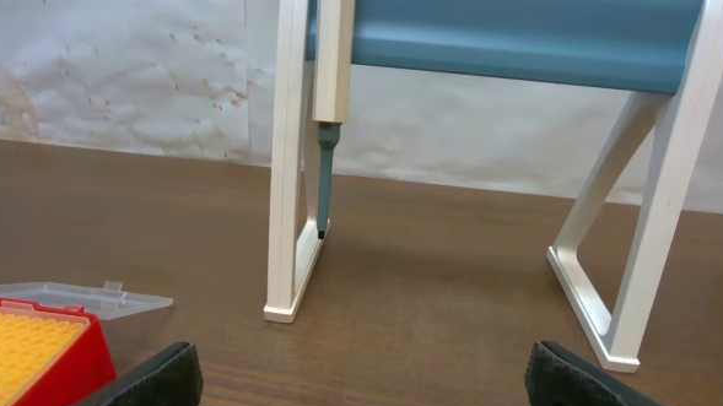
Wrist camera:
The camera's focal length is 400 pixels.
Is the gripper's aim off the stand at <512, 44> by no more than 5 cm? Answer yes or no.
no

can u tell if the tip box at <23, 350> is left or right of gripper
left

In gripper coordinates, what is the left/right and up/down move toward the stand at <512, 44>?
right 3.9 in, up 2.0 in

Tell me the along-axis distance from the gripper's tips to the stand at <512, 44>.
about 9.1 in

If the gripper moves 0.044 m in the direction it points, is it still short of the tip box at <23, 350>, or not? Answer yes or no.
yes

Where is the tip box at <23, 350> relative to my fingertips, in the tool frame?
left 7.8 in, down 3.9 in, forward 3.5 in

